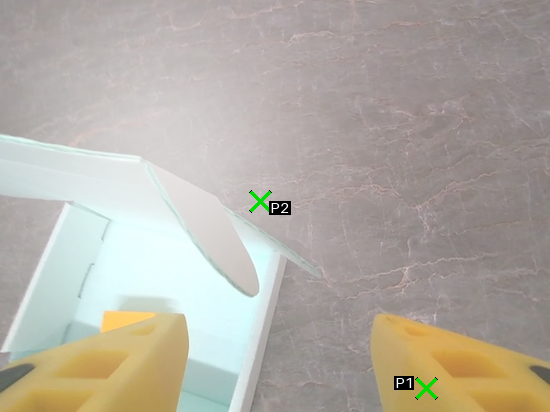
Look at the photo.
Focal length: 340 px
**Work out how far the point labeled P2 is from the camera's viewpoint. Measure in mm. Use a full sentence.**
The distance between the lens and the point labeled P2 is 253 millimeters.

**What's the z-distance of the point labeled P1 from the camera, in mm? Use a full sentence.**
The distance between the lens and the point labeled P1 is 61 millimeters.

